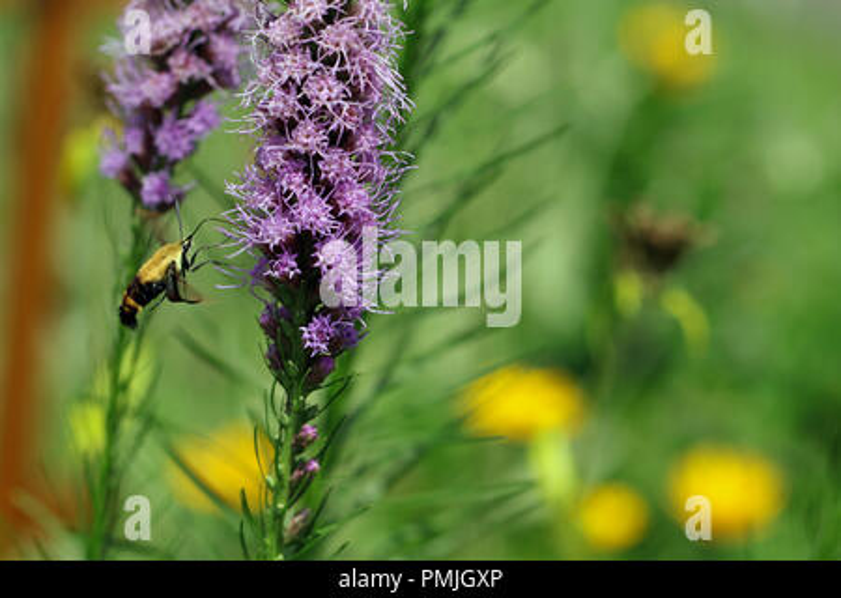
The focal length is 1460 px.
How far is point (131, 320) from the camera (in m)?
0.397
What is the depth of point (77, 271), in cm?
70.5
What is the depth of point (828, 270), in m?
0.798
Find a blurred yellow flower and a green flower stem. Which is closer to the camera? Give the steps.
Blurred yellow flower: pixel (524, 404), depth ≈ 61.5 cm
Green flower stem: pixel (114, 425), depth ≈ 40.9 cm
Depths: 40.9 < 61.5
Closer: green flower stem
